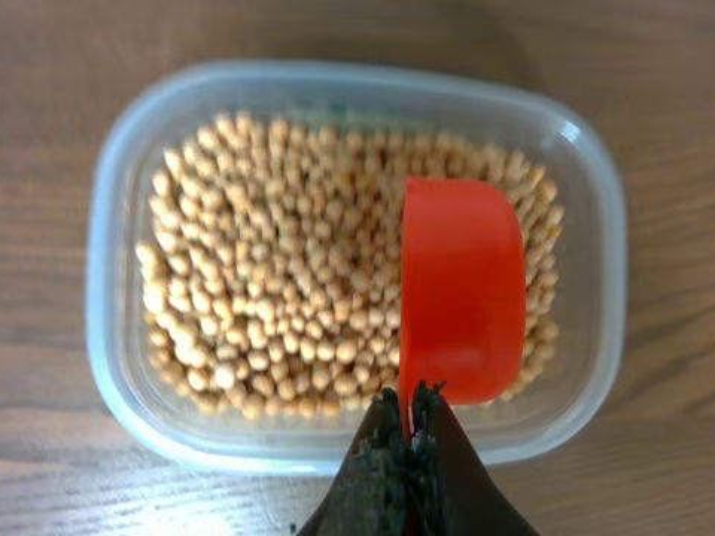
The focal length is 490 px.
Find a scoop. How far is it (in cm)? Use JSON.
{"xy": [464, 255], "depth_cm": 11.2}
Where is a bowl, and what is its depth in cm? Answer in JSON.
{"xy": [350, 96], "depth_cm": 14.6}
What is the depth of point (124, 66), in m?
0.196
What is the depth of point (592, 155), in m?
0.160
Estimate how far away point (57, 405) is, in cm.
19.0
